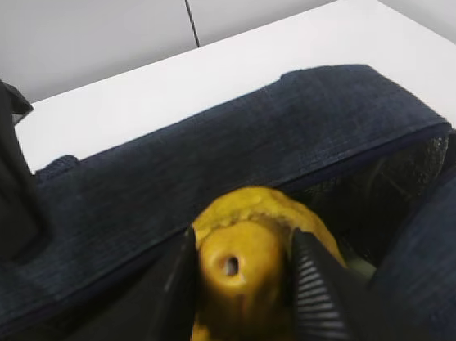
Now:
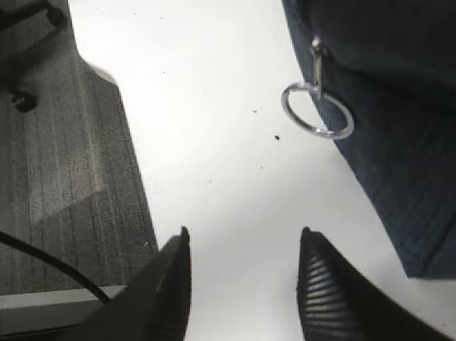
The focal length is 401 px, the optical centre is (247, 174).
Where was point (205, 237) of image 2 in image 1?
out of view
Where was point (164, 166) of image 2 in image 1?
out of view
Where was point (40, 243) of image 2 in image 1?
out of view
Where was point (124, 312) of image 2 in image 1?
on the gripper
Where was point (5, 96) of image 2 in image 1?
out of view
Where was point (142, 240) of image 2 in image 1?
out of view
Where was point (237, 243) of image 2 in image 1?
out of view
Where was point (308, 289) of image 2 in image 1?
on the gripper
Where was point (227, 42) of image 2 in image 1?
out of view
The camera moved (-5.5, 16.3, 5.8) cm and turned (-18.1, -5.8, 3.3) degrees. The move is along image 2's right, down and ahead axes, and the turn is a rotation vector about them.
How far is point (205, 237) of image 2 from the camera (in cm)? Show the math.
Match in image 1: out of view, so can't triangulate
Depth ~ 21.5 cm
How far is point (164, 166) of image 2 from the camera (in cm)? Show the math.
Match in image 1: out of view, so can't triangulate
Depth ~ 24.5 cm
